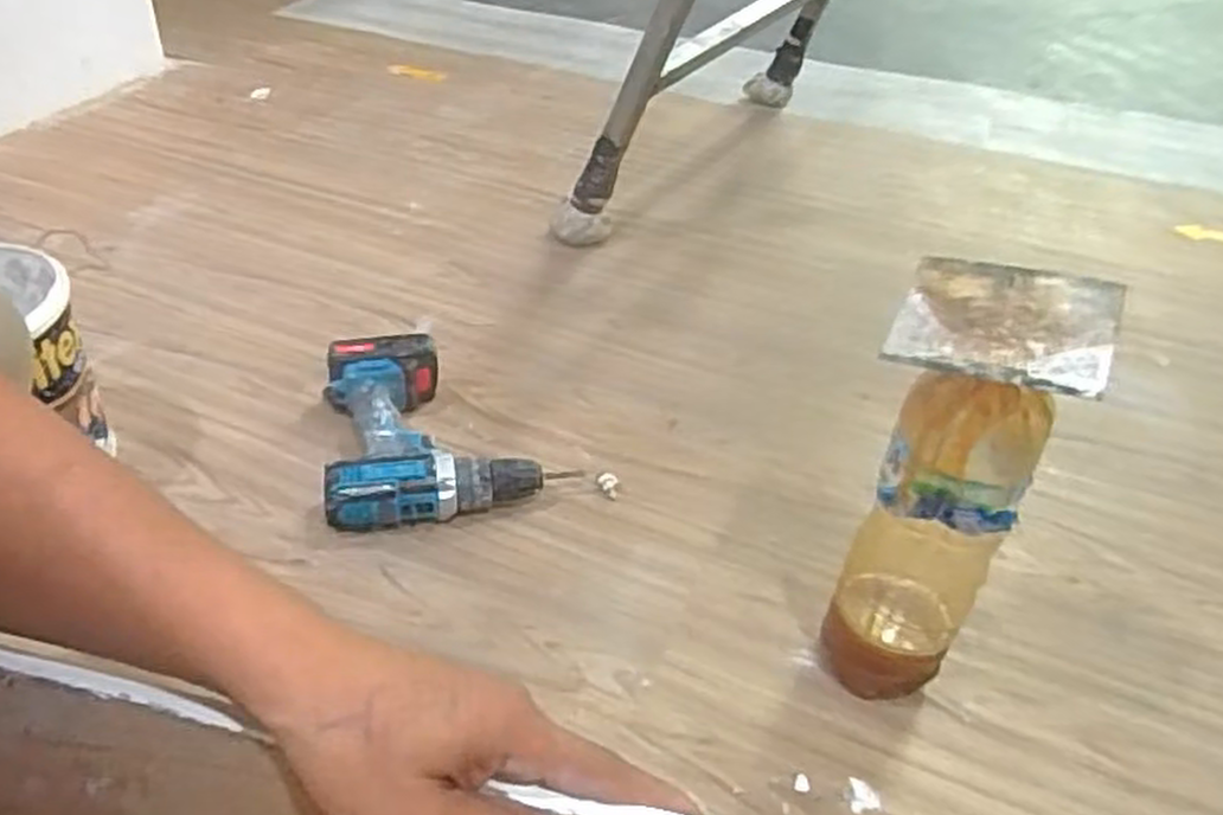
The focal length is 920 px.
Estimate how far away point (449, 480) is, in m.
0.825
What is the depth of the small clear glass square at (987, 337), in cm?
51.7
